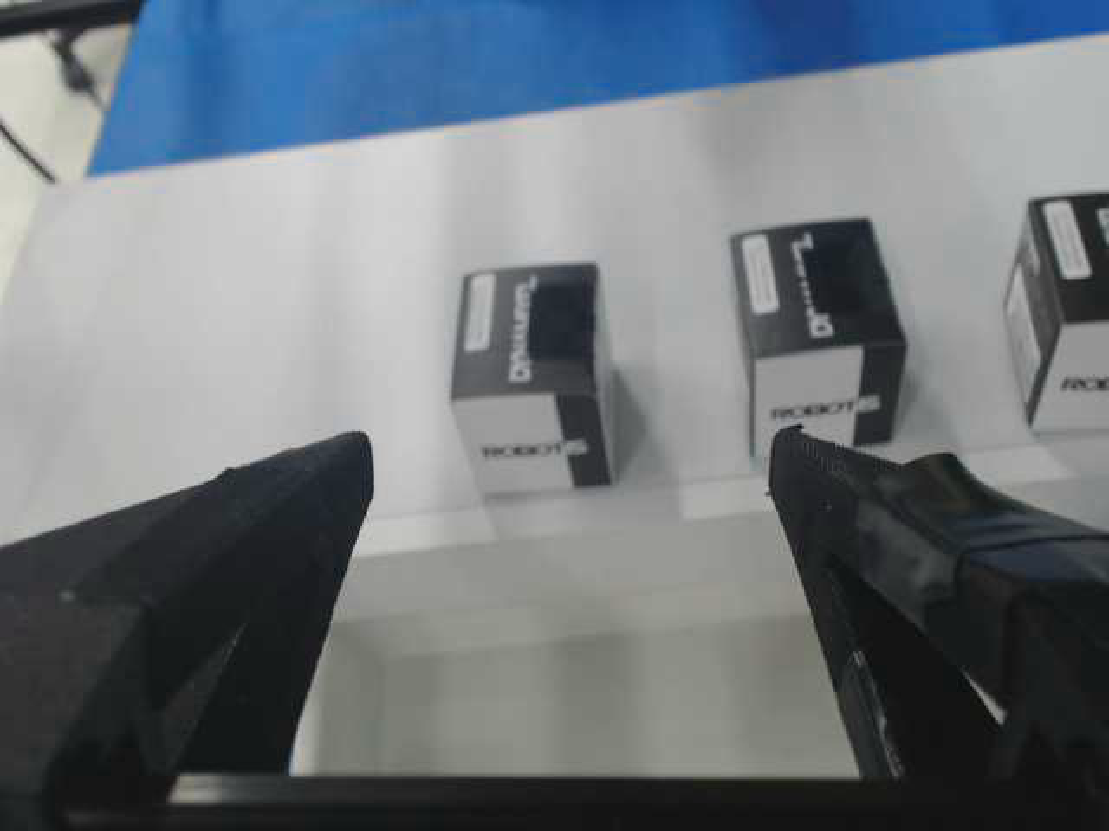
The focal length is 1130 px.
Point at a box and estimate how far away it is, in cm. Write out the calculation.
Location: (822, 338)
Opposite edges: (744, 343), (899, 328)
Span in the image = √((899 - 744)² + (343 - 328)²) = 156 px
True span ≈ 4.7 cm
Depth = focal length · true span / span in the image = 1130 · 4.7 / 156 = 34.0 cm
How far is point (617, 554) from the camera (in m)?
0.39
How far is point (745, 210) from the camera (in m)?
0.46
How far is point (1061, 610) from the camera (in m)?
0.09
